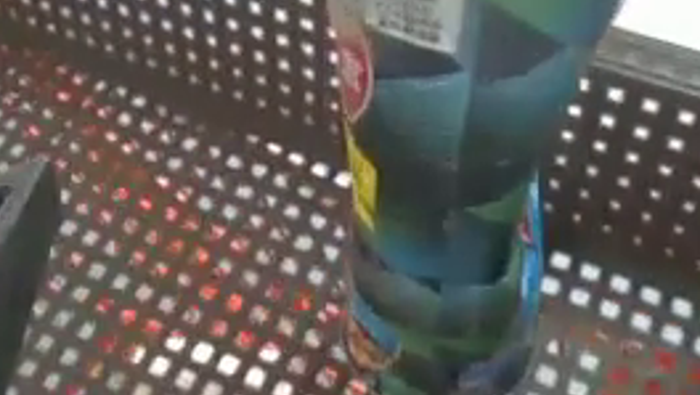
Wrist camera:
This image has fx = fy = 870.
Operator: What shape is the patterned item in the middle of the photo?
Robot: Cylindrical
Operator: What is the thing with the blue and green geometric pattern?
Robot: A tall container, like a chip can
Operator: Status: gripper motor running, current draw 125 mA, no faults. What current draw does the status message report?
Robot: 125 mA
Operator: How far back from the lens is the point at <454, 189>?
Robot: approx. 195 millimeters
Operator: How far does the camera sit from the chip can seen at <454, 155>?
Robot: approx. 184 millimeters
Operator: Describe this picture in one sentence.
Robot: A blurry close-up shows a patterned blue and green container standing on a dark metal surface full of small holes, with part of a dark object at the left edge.
